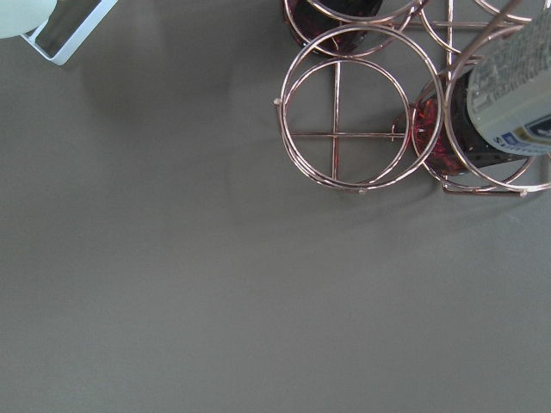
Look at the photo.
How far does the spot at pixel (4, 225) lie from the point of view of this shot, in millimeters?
Approximately 339mm
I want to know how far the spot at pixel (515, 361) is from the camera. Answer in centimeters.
Approximately 33cm
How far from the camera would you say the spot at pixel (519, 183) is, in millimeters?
Approximately 329mm
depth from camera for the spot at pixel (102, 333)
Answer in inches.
Approximately 13in
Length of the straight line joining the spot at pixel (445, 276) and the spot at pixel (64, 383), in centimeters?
Approximately 34cm
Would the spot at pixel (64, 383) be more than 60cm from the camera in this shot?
Nope
